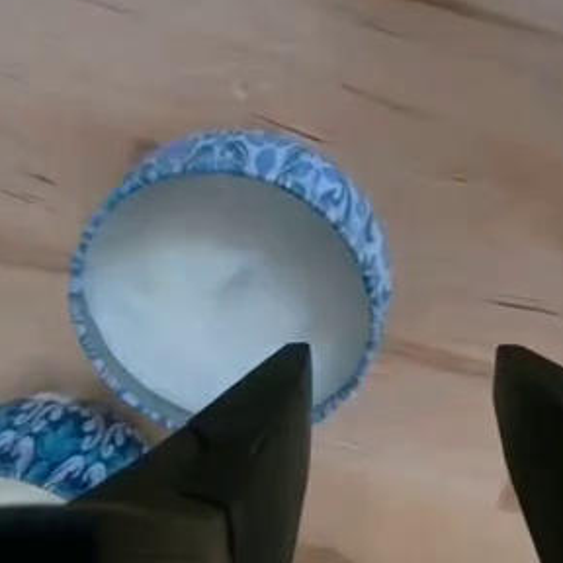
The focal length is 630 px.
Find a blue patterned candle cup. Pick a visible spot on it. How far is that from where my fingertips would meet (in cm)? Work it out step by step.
Where the fingertips would meet: pixel (414, 367), depth ≈ 10.9 cm
Blue patterned candle cup: pixel (231, 266), depth ≈ 12.5 cm
Forward = object depth - fingertip depth = 12.5 - 10.9 = 1.6 cm
Right of the fingertips ≈ -3.5 cm
Down from the fingertips ≈ -1.7 cm
Distance = √(forward² + right² + down²) = √(1.6² + (-3.5)² + (-1.7)²) = 4.2 cm
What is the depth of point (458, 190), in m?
0.15
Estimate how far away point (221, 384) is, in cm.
13.4
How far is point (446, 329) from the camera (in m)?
0.16
